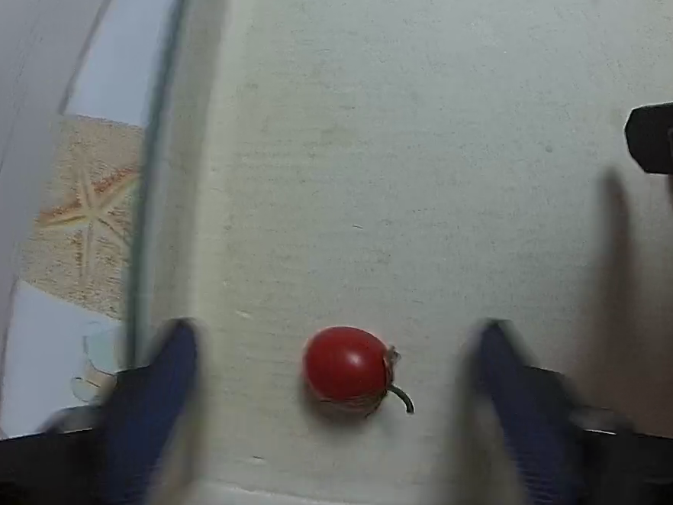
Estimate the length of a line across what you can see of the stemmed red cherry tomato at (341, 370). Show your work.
Actual size ≈ 2.3 cm
Opposite edges: (303, 370), (393, 370)
Size in pixels = 393 − 303 = 90 px
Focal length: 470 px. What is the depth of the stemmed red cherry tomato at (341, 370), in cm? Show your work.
Distance = focal length × actual size / size in pixels = 470 × 2.3 / 90 = 12.0 cm
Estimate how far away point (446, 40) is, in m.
0.143
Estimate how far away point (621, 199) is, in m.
0.127
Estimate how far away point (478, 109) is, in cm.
13.7
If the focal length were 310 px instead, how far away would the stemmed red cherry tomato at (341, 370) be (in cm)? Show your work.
Distance = focal length × actual size / size in pixels = 310 × 2.3 / 90 = 7.9 cm
